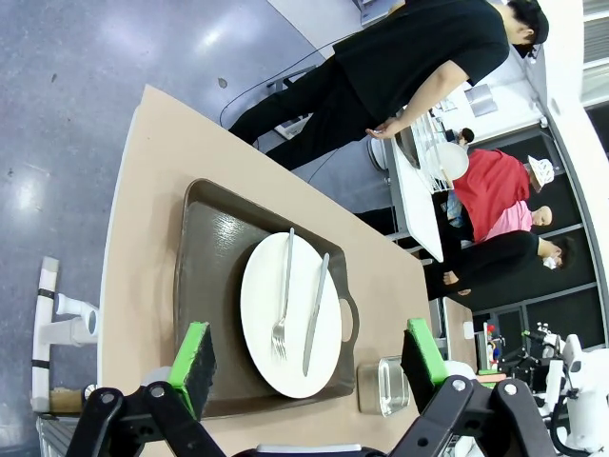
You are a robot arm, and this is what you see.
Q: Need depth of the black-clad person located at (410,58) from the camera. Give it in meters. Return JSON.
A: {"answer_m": 1.03}
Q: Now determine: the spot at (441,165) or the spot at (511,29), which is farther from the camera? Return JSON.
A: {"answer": "spot at (441,165)"}
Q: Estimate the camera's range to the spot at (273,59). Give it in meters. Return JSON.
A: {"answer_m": 2.51}
